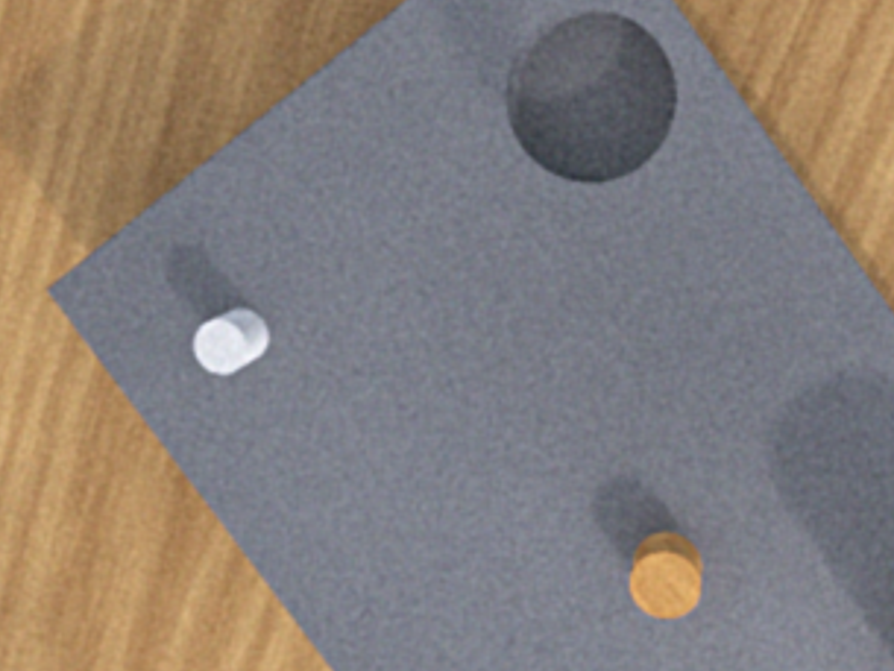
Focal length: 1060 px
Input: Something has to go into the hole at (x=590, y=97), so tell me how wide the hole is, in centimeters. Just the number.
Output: 2.8
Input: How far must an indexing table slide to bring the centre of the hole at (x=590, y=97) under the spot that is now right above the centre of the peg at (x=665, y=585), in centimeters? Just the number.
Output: 8.2
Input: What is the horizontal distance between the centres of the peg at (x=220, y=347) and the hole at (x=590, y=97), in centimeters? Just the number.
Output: 7.6
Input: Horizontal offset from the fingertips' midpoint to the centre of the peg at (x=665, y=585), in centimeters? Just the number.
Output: 0.5
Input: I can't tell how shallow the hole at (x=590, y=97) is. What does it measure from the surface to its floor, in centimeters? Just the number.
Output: 1.0
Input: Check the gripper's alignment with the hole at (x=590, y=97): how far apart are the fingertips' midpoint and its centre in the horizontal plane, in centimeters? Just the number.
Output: 7.9
